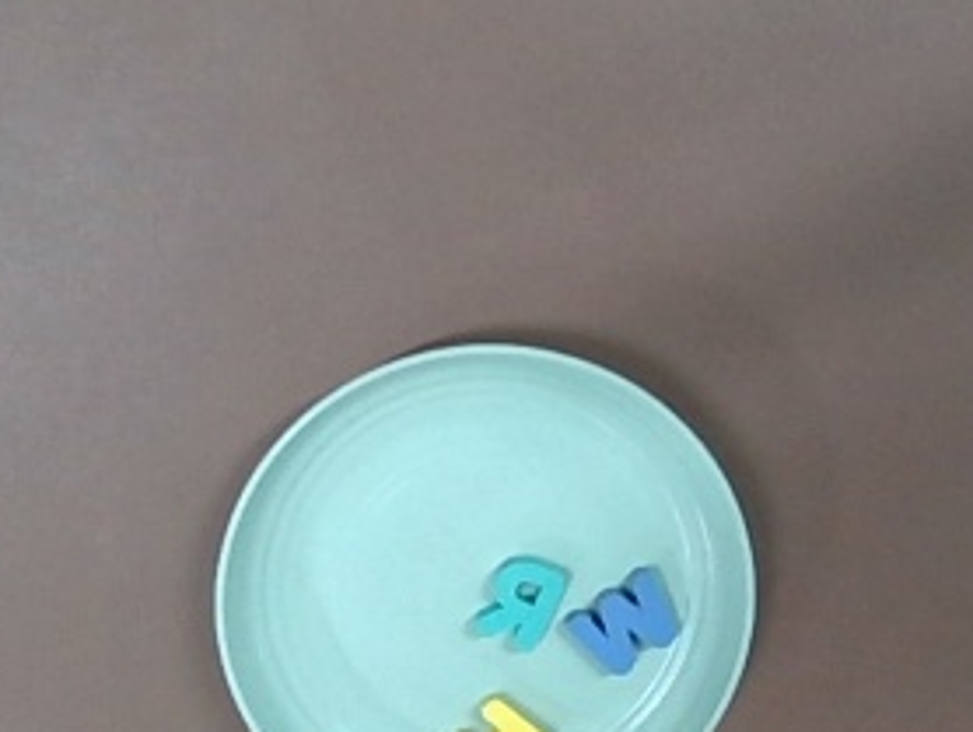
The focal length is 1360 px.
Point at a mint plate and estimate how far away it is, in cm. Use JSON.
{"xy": [355, 607], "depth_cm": 51.9}
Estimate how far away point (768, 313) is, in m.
0.51
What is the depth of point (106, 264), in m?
0.48
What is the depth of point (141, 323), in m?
0.48
